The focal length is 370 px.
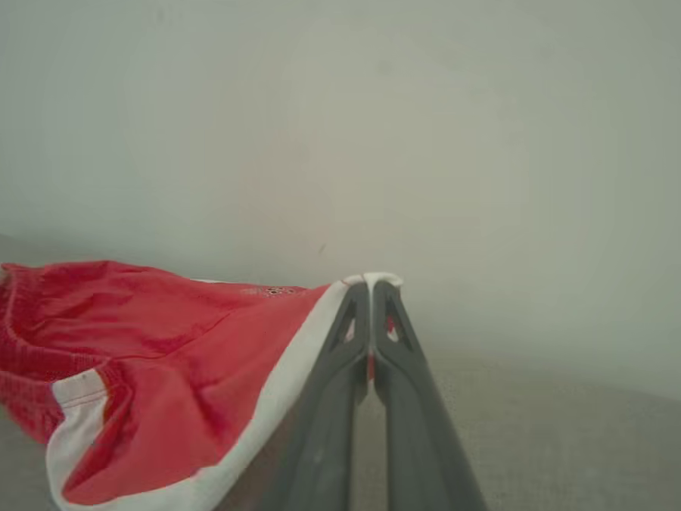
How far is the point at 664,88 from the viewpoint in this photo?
0.933 ft

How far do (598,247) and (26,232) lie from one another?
33.54 inches

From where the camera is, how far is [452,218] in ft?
1.30

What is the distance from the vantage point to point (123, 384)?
0.767 ft

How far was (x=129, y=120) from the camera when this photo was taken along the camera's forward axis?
50.2 cm

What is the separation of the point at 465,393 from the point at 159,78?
18.75 inches

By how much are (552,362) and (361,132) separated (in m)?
0.35

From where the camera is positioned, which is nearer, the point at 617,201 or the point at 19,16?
the point at 617,201

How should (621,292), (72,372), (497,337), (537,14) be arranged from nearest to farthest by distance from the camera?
(72,372)
(537,14)
(621,292)
(497,337)

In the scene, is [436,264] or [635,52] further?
[436,264]

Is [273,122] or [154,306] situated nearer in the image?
[154,306]

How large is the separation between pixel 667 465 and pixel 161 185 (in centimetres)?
60.8

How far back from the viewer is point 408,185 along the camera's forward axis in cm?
40.2

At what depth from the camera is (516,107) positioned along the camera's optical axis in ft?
1.10

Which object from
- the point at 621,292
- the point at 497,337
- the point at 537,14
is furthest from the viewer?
the point at 497,337

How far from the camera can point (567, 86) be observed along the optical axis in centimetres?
31.2

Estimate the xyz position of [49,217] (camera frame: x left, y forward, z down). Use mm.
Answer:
(459, 634, -59)

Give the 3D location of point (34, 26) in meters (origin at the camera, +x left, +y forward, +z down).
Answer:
(0.376, 0.498, -0.281)

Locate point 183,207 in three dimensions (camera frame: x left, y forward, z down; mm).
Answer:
(208, 527, -64)

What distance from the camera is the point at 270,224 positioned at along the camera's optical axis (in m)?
0.49

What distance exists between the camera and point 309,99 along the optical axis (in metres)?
0.41

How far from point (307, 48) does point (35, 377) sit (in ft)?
1.18

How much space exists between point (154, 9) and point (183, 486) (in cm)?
46.8
